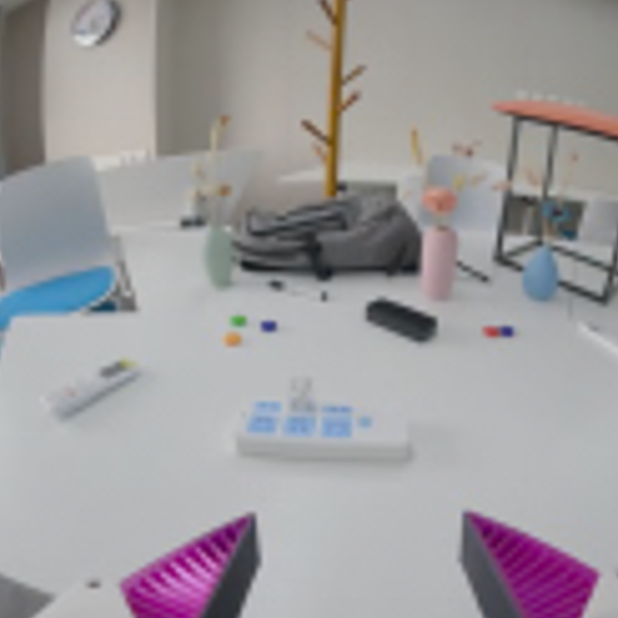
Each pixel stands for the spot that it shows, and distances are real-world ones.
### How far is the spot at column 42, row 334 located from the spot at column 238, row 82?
2468 mm.

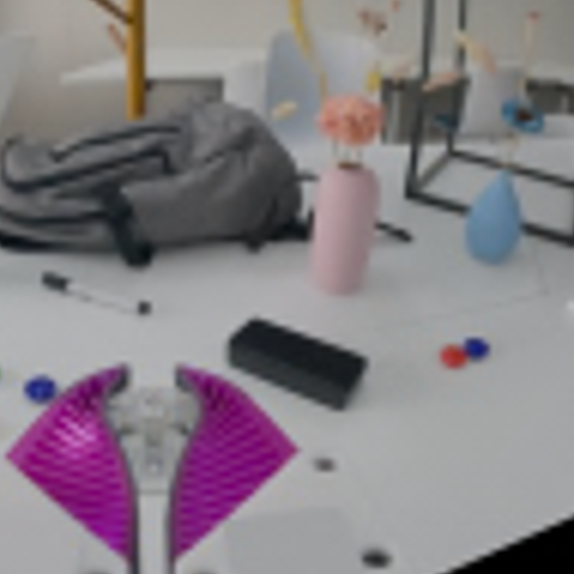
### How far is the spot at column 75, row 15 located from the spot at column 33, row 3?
232 mm.

